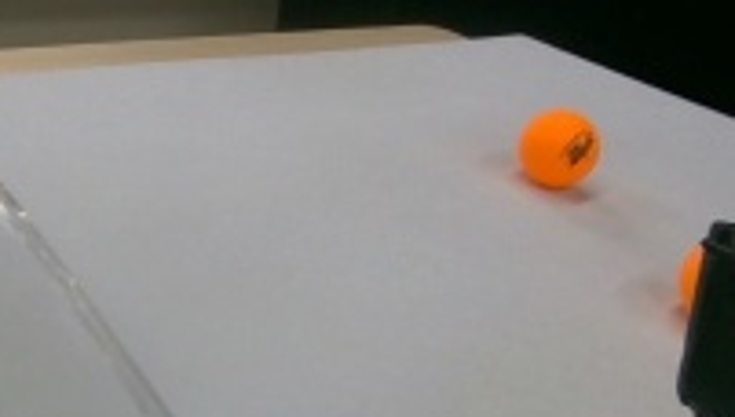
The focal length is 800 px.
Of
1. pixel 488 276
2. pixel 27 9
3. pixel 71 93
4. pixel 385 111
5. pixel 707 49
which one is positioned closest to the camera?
pixel 488 276

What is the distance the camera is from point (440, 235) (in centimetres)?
37.2

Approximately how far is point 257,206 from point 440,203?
0.311ft

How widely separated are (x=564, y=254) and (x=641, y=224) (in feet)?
0.219

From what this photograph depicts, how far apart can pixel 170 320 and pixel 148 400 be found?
150 millimetres

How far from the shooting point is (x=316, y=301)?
30.1 cm

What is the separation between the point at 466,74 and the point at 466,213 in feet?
0.744

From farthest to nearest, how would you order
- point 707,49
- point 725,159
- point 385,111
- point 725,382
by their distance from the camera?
point 707,49 > point 725,159 > point 385,111 > point 725,382

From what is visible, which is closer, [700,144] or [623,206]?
[623,206]

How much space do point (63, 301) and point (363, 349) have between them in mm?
153

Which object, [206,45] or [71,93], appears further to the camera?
[206,45]

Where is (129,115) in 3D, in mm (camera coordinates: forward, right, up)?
(415, -129, 51)

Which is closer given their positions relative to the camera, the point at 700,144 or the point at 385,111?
the point at 385,111

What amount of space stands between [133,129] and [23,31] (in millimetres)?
1313

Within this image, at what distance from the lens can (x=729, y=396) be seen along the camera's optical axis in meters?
0.085

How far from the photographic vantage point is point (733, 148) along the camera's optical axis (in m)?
0.567

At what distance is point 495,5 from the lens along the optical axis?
4.463 ft

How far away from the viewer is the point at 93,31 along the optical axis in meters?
1.643

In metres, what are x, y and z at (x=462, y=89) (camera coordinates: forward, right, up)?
(0.568, 0.062, 0.082)

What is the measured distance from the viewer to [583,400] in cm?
28.7

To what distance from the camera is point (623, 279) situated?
373mm

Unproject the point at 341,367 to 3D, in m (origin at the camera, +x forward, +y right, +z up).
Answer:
(0.270, -0.010, -0.053)

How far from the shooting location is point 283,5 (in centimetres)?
155.1
